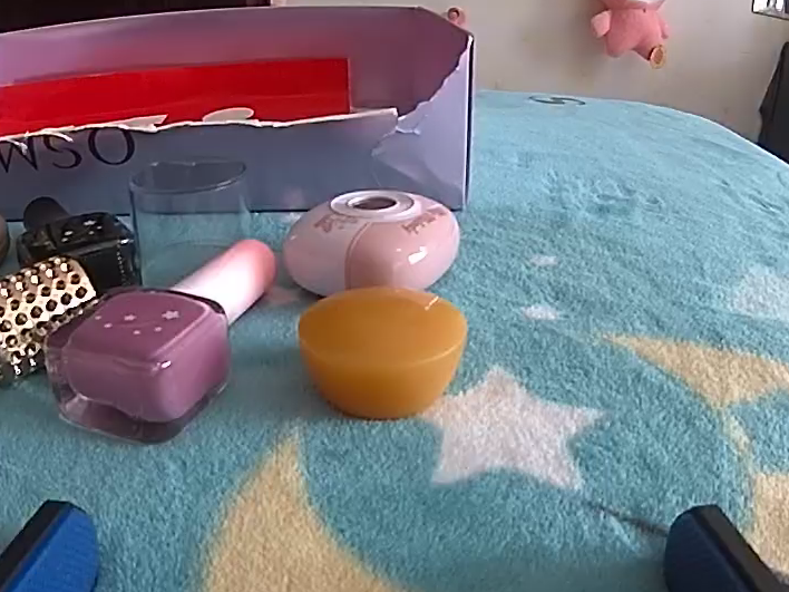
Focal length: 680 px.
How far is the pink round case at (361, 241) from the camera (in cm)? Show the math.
Physical span ~ 5.0 cm
Edge pixels: (284, 246), (458, 235)
Span in the image = sqrt((458 - 284)**2 + (246 - 235)**2) = 174 px
Depth = focal length * physical span / span in the image = 680 * 5.0 / 174 = 19.5 cm
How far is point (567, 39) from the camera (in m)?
1.305
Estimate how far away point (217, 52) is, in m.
0.424
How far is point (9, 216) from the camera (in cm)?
25.1
